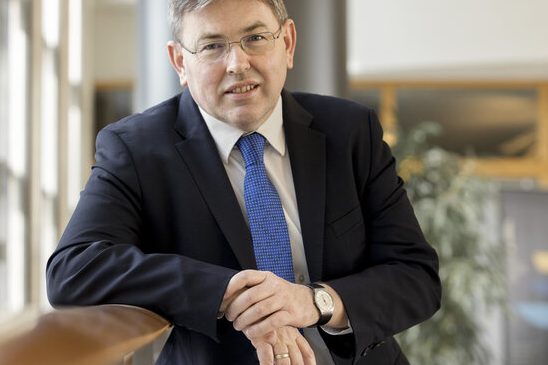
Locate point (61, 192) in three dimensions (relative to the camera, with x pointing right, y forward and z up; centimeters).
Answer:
(-219, 946, -10)

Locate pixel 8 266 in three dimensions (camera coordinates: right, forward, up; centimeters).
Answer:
(-229, 788, -72)

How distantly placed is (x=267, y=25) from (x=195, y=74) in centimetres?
17

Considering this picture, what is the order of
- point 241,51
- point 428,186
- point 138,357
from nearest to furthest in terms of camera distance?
point 138,357 → point 241,51 → point 428,186

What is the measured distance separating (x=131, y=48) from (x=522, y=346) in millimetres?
5668

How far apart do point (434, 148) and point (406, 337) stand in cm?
151

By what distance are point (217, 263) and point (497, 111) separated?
380 inches

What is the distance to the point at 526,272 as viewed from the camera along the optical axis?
9694mm

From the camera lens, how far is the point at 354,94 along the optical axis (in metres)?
10.7

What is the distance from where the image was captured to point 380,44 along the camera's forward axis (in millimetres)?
9907

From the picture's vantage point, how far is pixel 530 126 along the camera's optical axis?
435 inches

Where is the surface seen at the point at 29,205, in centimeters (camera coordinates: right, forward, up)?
(-212, 794, -20)

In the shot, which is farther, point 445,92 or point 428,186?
point 445,92

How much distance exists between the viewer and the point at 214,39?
1.78 metres

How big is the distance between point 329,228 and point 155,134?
395 mm

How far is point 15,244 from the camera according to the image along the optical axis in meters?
8.05

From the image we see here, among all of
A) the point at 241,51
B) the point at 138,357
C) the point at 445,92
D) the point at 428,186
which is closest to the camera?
the point at 138,357

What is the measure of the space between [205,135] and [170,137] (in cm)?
7

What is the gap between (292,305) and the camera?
147 centimetres

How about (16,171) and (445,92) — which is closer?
(16,171)

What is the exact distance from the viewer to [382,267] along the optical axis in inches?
67.0

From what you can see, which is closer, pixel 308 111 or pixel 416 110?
pixel 308 111

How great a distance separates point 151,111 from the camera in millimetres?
1933
